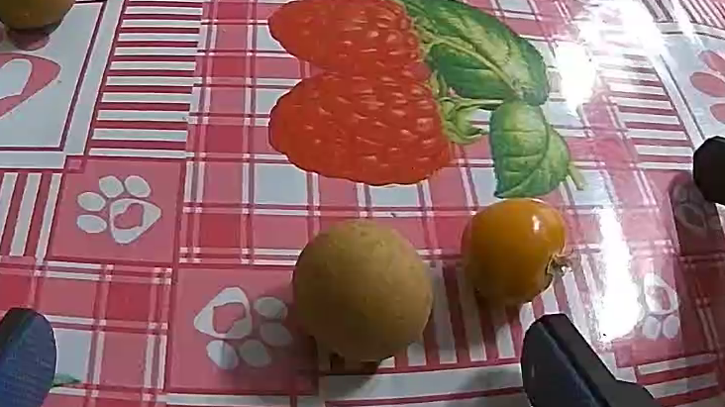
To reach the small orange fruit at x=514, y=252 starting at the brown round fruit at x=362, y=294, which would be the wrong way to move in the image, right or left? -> Left
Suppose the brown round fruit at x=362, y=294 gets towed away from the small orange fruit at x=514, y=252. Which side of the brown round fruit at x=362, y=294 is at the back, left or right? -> Right
